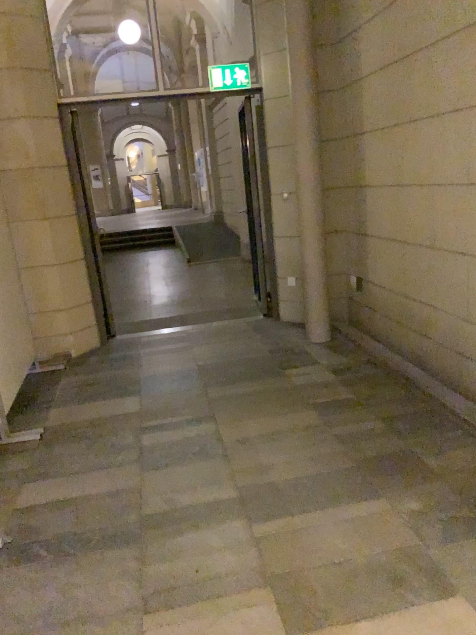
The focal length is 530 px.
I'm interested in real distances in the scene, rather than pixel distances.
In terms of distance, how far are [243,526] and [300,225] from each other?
2918 mm

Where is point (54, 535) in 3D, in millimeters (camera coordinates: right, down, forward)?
(-773, 954, 2242)

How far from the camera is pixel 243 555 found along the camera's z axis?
2016 millimetres

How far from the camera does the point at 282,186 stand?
482 centimetres

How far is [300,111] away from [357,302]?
1.71 metres

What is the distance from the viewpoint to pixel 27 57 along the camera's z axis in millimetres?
4211

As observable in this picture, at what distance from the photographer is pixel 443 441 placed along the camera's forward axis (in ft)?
8.76

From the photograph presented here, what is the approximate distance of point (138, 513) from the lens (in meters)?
2.34

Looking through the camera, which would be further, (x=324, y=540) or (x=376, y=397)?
(x=376, y=397)

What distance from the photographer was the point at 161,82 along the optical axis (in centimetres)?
478

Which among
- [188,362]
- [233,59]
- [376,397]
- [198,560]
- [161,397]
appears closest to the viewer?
[198,560]

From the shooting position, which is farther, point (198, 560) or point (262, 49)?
point (262, 49)

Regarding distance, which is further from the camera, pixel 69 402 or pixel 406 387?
pixel 69 402

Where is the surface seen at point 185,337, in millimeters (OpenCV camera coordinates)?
(-470, 247, 4875)

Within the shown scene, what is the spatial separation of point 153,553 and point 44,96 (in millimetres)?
3745

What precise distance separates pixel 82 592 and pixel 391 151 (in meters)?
3.28

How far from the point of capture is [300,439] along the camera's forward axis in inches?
113

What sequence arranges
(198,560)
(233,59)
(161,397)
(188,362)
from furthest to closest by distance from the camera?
(233,59) > (188,362) > (161,397) > (198,560)

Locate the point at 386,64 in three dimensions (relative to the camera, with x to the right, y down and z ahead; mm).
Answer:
(1042, -1710, 3680)

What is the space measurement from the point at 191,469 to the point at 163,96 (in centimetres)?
346

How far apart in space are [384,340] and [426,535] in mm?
2371

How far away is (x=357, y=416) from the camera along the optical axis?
3.06 meters

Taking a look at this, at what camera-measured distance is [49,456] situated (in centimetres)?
293
